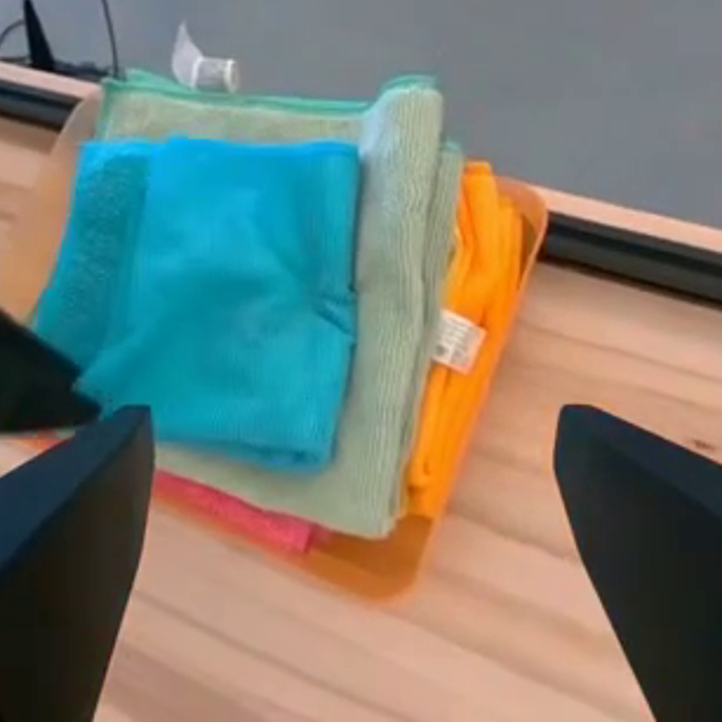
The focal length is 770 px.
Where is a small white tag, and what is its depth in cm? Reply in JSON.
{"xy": [459, 335], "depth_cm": 32.1}
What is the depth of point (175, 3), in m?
1.60
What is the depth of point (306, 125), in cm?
35.2
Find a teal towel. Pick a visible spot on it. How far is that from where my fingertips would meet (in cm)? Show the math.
Where the fingertips would meet: at (372, 432), depth ≈ 10.9 cm
Teal towel: at (198, 297), depth ≈ 35.0 cm
Ahead = object depth - fingertip depth = 35.0 - 10.9 = 24.1 cm
Right of the fingertips ≈ -5.6 cm
Down from the fingertips ≈ -2.1 cm
Distance = sqrt(ahead^2 + right^2 + down^2) = sqrt(24.1^2 + (-5.6)^2 + (-2.1)^2) = 24.8 cm
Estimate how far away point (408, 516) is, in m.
0.35
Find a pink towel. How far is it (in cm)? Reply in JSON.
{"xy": [266, 525], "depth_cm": 32.7}
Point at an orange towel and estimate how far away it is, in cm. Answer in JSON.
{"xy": [480, 285], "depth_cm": 32.8}
